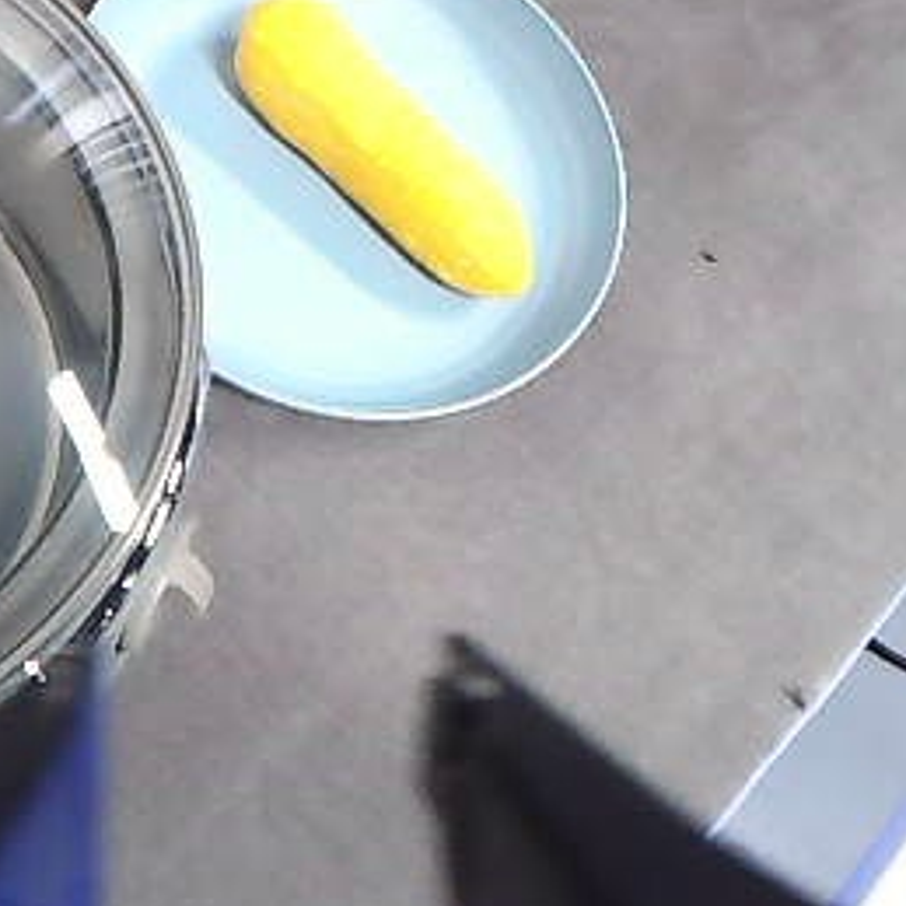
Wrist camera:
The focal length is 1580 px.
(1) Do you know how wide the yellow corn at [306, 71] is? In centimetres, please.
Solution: 3.7 cm
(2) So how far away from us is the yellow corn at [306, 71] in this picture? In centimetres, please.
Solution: 53.4 cm
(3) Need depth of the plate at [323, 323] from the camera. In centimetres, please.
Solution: 53.8 cm
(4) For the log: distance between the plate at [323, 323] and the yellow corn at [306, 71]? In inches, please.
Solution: 3.3 in
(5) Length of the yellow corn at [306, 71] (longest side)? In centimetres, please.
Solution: 13.4 cm
